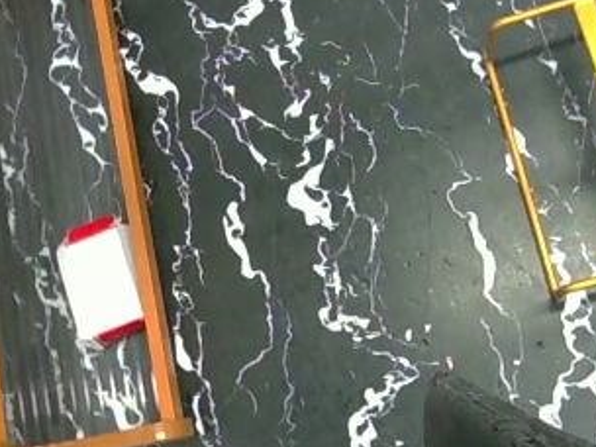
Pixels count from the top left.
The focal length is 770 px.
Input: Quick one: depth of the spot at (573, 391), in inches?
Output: approx. 17.6 inches
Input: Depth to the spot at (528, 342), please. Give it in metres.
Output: approx. 0.456 metres
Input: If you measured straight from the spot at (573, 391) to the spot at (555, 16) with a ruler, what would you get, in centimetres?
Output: approx. 22.1 centimetres
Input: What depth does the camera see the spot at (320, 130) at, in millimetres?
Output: approx. 506 millimetres
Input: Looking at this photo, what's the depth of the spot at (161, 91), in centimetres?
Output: approx. 53.6 centimetres
